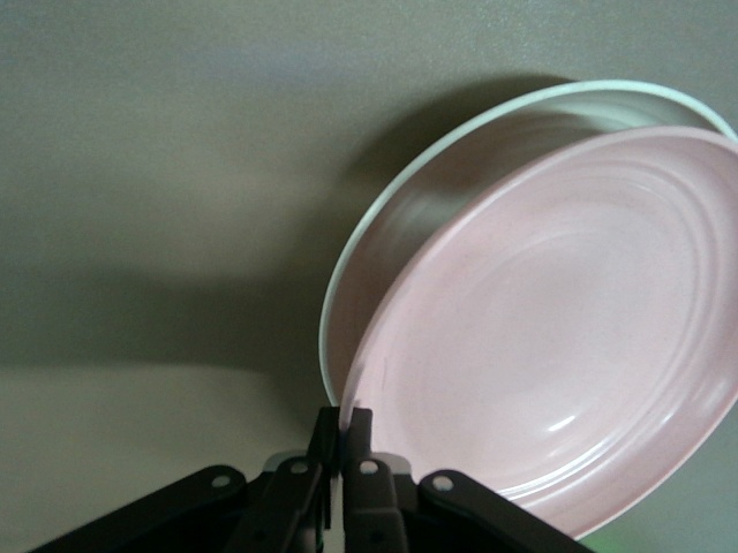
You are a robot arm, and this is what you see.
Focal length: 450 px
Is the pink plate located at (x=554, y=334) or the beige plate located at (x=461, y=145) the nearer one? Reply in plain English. Between the beige plate located at (x=461, y=145) and the pink plate located at (x=554, y=334), the nearer to the camera turns out to be the beige plate.
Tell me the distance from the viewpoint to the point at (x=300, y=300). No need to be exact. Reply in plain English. The distance from the camera to the point at (x=300, y=300) is 18 centimeters.
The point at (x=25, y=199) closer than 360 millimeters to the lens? yep
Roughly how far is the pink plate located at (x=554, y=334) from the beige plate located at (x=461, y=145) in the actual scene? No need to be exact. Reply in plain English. The vector from the pink plate located at (x=554, y=334) to the beige plate located at (x=461, y=145) has a length of 9 centimeters.
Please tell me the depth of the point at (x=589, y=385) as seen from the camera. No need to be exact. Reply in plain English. The distance between the lens and the point at (x=589, y=385) is 21 centimeters.
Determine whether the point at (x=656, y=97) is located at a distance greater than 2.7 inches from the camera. yep
